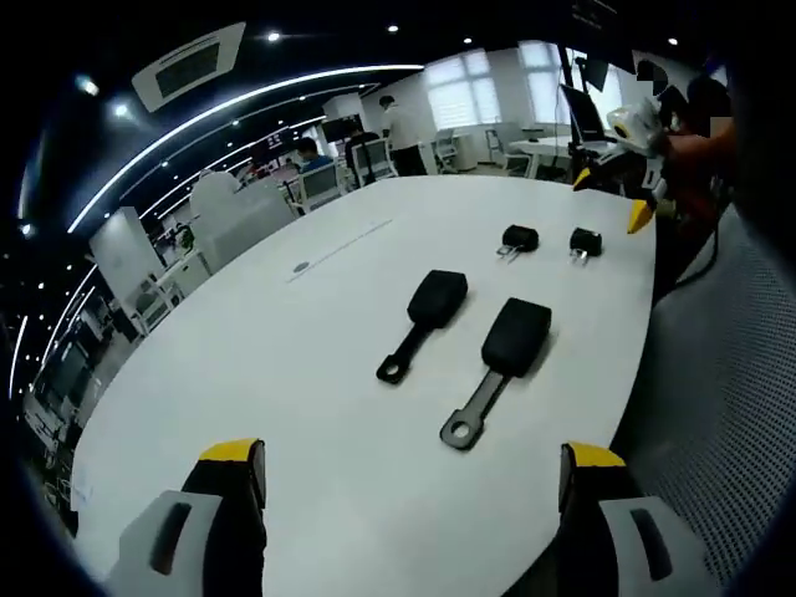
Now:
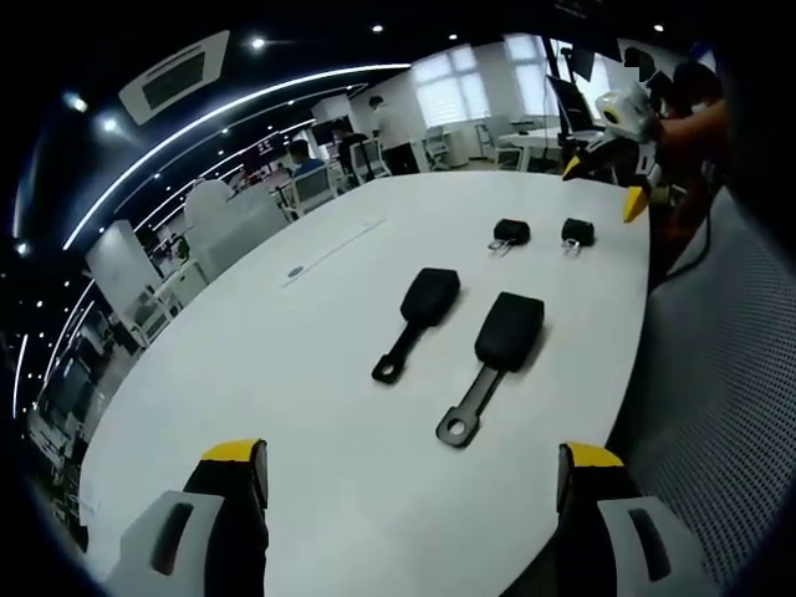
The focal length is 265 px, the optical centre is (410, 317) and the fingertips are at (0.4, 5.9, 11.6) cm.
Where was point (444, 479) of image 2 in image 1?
[445, 481]
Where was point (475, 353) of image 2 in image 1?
[481, 357]
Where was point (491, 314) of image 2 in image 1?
[499, 319]
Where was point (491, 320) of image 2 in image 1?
[499, 325]
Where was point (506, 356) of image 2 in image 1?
[513, 361]
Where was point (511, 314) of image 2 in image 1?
[519, 320]
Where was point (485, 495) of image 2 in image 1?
[489, 500]
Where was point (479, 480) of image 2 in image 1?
[483, 485]
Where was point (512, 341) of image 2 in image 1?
[519, 347]
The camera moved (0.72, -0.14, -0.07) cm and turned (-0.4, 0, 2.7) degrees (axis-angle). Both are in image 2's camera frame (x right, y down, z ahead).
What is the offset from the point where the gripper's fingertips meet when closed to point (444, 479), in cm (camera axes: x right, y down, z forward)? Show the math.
Same point in image 1: (445, 481)
Lens distortion: too large to triangulate
Estimated depth ≈ 17.1 cm
Right of the camera ≈ 2.5 cm
Down from the camera ≈ 12.2 cm
Offset = (right, down, depth) − fingertips = (2.5, 12.2, 17.1) − (0.4, 5.9, 11.6) = (2.1, 6.3, 5.5) cm
Between the fingers? no
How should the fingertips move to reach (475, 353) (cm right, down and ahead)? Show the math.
Same point in image 1: (481, 357)
Lens distortion: small
Corrected for the turn = (481, 357) rotated by (0.4, 0, -2.7) degrees = (483, 352)
Disparity in x = 483 − 475 = 8 px, too small to triangulate
Estimated depth ≈ 23.3 cm
Right of the camera ≈ 5.9 cm
Down from the camera ≈ 3.3 cm
Offset = (right, down, depth) − fingertips = (5.9, 3.3, 23.3) − (0.4, 5.9, 11.6) = (5.5, -2.6, 11.7) cm
Between the fingers? no
